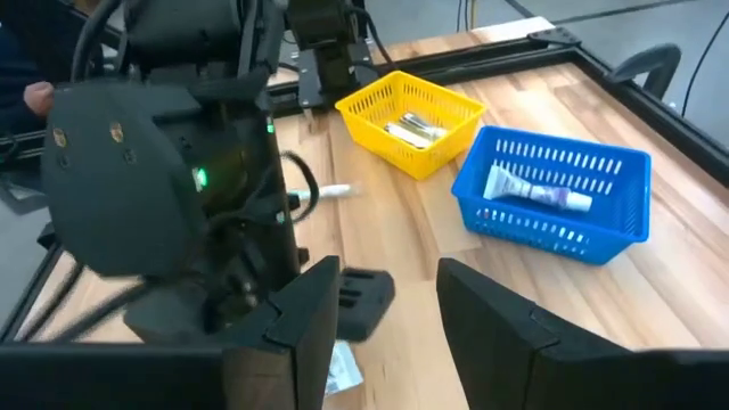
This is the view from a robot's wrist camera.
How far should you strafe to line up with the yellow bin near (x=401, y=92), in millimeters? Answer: 43 millimeters right
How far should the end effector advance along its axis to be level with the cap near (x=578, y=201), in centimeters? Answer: ~24.3 centimeters
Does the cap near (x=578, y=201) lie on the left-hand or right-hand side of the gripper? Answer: right
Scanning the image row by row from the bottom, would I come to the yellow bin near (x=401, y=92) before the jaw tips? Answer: no
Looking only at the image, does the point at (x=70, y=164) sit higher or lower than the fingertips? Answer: higher
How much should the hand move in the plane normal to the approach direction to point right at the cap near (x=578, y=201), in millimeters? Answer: 200 millimeters right, 66 millimeters down
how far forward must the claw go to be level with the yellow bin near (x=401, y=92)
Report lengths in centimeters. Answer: ~43.4 centimeters
